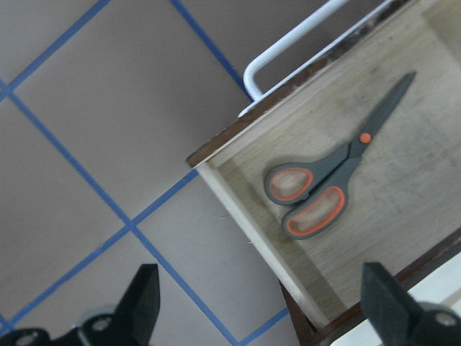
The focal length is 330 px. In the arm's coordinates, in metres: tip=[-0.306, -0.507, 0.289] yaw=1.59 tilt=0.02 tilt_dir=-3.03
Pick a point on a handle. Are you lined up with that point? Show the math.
Handle: at (305, 221)
Spot straight below the gripper: (247, 228)
Offset right in the image: about 0.057 m
Offset up in the image: about -0.002 m
Image right, in the arm's axes = (cos(yaw), sin(yaw)) = (cos(1.59), sin(1.59)) = (-0.019, 1.000)
Image up, in the arm's axes = (-sin(yaw), cos(yaw)) = (-1.000, -0.019)
Move = offset right * image right + offset up * image up = 0.057 * (-0.019, 1.000) + (-0.002) * (-1.000, -0.019) = (0.001, 0.057) m
Target = tip + move = (-0.306, -0.507) + (0.001, 0.057) = (-0.305, -0.450) m
Length of the move = sqrt(0.001^2 + 0.057^2) = 0.057 m
Lined up (within 0.02 m)? 0.057 >= 0.02, so no
